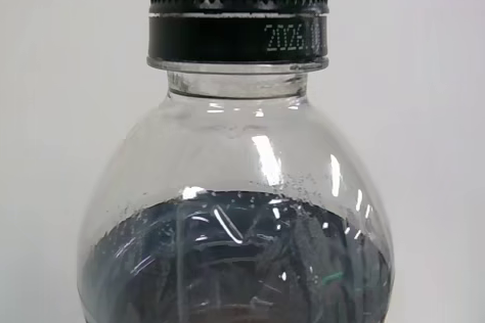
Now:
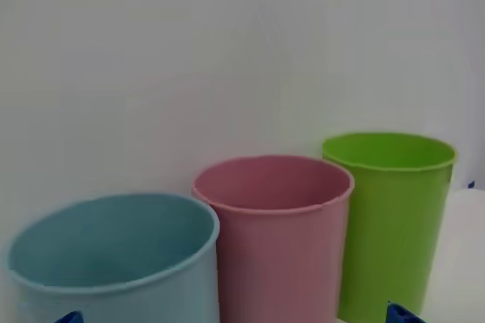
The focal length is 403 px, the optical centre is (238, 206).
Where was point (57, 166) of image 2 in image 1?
out of view
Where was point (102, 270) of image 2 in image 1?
out of view
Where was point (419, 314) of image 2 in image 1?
out of view
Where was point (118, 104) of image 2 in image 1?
[56, 298]
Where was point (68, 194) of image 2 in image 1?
out of view
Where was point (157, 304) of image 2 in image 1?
out of view
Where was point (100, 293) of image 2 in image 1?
out of view
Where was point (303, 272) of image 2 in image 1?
out of view
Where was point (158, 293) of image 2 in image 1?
out of view
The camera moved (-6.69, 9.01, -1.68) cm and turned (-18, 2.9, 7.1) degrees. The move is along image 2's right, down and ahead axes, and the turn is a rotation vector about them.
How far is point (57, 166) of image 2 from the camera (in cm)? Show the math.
Match in image 1: out of view, so can't triangulate
Estimated depth ≈ 38.2 cm
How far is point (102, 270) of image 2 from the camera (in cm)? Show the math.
Match in image 1: out of view, so can't triangulate
Estimated depth ≈ 38.1 cm
